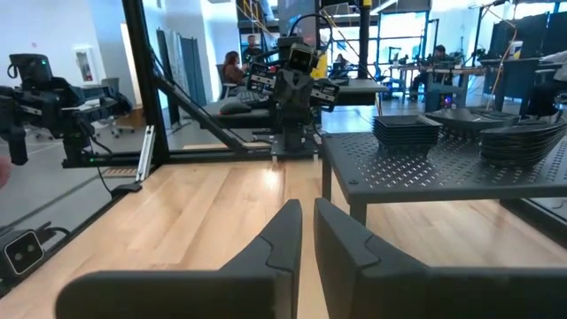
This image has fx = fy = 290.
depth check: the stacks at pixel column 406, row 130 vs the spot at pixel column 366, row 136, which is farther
The spot at pixel column 366, row 136.
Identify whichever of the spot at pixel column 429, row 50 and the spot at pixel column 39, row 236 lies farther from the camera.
The spot at pixel column 429, row 50.
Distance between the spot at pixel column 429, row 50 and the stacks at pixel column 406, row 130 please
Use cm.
451.7 centimetres.
